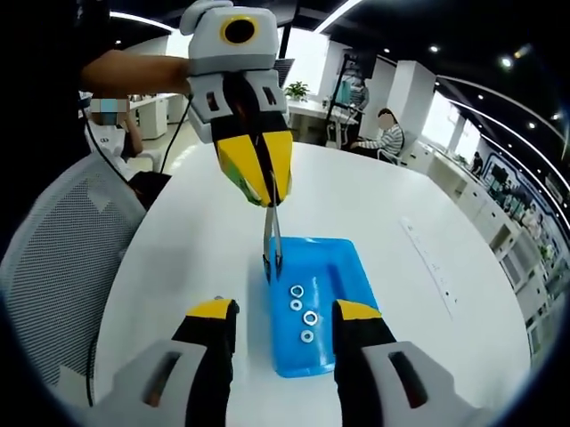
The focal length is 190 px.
the spot at [271, 166] depth from viewpoint = 0.111 m
the spot at [280, 319] depth value = 0.203 m
the spot at [386, 77]/the spot at [290, 135] closer to camera = The spot at [290, 135]
the spot at [419, 127] z distance from camera = 3.218 m
the spot at [160, 285] z distance from camera = 0.200 m
Distance (the spot at [160, 285], the spot at [290, 135]) = 0.239 m
the spot at [332, 122] range from camera = 2.042 m
